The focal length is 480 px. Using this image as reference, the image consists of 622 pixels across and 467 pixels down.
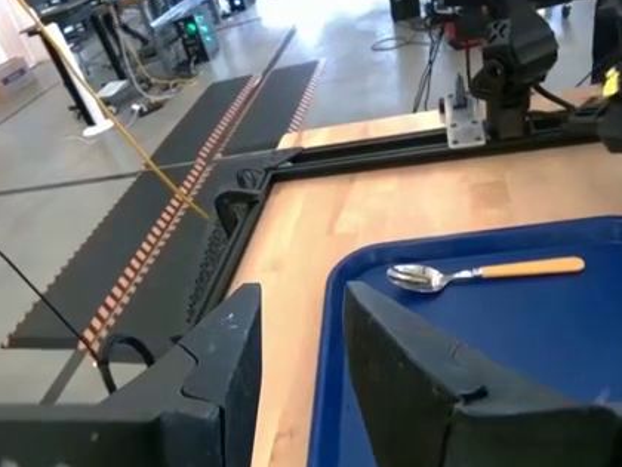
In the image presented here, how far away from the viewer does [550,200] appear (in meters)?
0.614

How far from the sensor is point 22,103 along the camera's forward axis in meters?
5.133

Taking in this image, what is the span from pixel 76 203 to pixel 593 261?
294.8 cm

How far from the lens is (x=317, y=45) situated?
417.6 cm

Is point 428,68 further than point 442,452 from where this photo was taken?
Yes

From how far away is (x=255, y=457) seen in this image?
426 millimetres

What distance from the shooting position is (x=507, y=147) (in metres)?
0.714

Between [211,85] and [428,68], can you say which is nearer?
[428,68]

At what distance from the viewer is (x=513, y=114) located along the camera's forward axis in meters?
0.693

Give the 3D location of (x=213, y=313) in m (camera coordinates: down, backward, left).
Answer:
(0.015, -0.086, 0.018)

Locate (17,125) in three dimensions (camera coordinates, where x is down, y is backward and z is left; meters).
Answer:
(-1.129, -4.661, 3.060)

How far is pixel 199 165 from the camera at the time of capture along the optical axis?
2.879 meters

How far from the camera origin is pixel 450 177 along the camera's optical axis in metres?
0.705

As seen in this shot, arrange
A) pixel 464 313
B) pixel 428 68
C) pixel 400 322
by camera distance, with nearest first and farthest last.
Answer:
pixel 400 322, pixel 464 313, pixel 428 68

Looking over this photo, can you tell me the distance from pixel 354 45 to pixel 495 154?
11.533 feet

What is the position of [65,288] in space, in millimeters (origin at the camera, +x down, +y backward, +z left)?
(261, -2166, 1165)

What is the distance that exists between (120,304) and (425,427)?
2.100 meters

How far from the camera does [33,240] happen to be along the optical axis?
8.621ft

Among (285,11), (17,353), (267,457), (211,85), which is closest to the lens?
(267,457)

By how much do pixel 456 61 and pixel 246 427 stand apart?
3465 millimetres

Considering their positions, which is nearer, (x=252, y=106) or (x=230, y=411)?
(x=230, y=411)

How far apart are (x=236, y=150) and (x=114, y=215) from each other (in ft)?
2.718

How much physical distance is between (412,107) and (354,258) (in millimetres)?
2422
